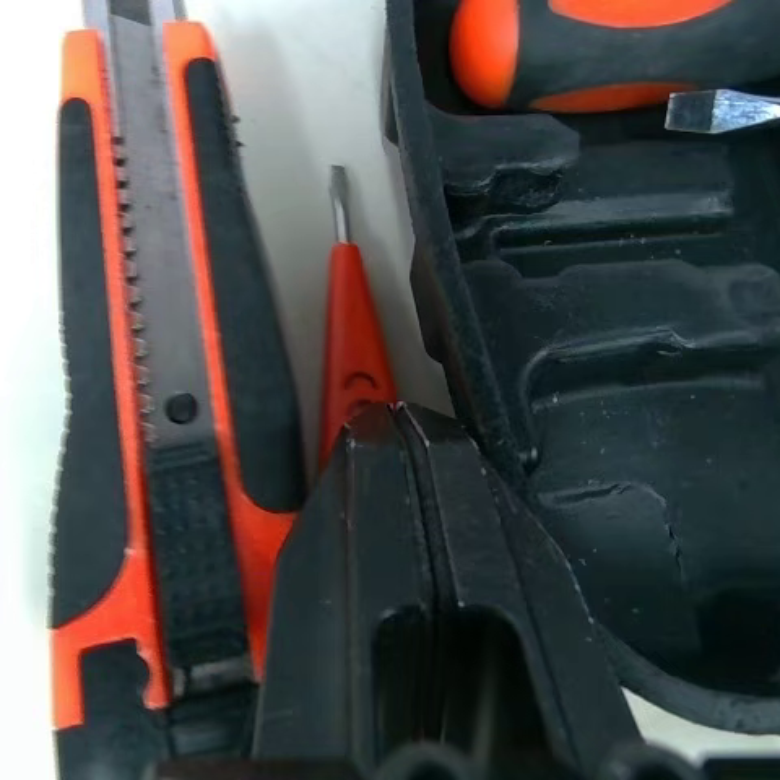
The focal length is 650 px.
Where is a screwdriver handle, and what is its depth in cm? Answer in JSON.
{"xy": [548, 56], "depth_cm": 11.2}
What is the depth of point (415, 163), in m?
0.097
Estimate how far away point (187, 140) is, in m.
0.111
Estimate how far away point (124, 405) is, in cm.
9.4
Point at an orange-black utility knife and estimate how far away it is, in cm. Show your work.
Location: (179, 475)
Edges: (69, 389), (293, 392)
Size in pixels = sqrt((293 - 69)**2 + (392 - 389)**2) = 224 px
Actual size ~ 3.3 cm
Distance = focal length * actual size / size in pixels = 650 * 3.3 / 224 = 9.6 cm
